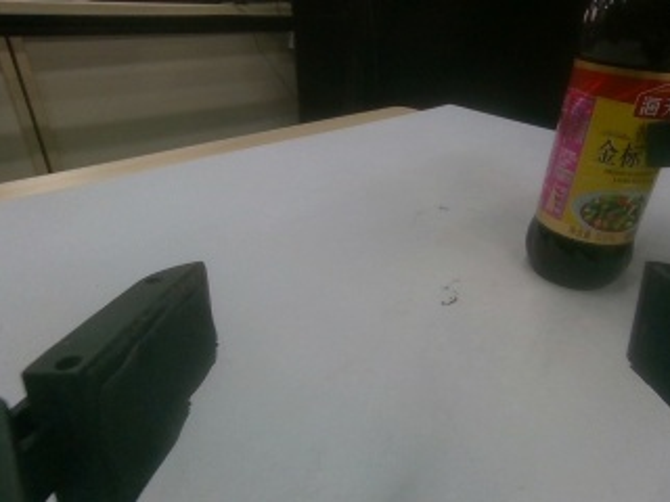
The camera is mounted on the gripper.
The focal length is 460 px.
[INFO] deeper of pixel (264, 76) and pixel (453, 172): Pixel (264, 76)
[INFO] farther from lens, pixel (172, 233) or pixel (472, 176): Pixel (472, 176)
[INFO] viewer distance to pixel (643, 97): 216 millimetres
